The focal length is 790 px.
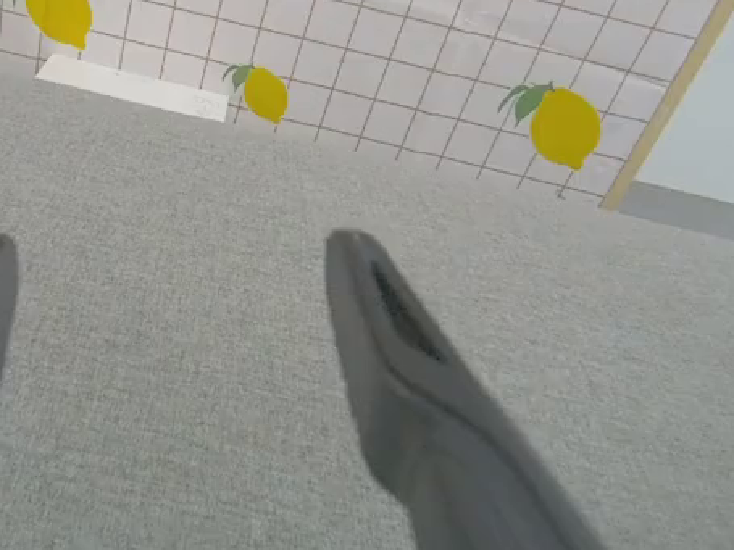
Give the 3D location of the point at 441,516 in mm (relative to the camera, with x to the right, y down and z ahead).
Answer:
(6, 23, 81)

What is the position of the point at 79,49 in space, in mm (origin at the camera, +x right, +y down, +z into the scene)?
(-324, -263, 855)

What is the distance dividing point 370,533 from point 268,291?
98mm

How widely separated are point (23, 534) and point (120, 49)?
0.770 metres

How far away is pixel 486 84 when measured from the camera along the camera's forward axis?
927 mm

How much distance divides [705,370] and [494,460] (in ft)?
0.939

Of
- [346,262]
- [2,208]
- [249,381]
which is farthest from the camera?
[2,208]

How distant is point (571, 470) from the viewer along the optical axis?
0.274 meters

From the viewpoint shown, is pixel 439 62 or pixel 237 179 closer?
pixel 237 179

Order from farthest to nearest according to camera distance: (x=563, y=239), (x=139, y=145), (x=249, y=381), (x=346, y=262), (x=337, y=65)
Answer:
(x=337, y=65) → (x=563, y=239) → (x=139, y=145) → (x=249, y=381) → (x=346, y=262)

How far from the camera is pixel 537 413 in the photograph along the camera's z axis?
289 millimetres

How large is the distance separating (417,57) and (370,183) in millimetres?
545

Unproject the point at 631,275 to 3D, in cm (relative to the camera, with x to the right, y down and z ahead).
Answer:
(11.3, -0.2, 39.5)

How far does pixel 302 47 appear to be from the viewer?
0.880 meters

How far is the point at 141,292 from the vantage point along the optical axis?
0.891 feet

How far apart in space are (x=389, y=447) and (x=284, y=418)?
0.163m

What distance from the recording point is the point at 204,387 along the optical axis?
248 mm

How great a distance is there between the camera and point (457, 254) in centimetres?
35.8

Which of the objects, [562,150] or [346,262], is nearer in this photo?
[346,262]

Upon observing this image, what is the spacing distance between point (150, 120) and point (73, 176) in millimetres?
82

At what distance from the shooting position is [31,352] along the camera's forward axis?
0.234 metres

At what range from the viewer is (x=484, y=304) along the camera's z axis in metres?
0.331

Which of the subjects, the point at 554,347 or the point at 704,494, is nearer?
the point at 704,494
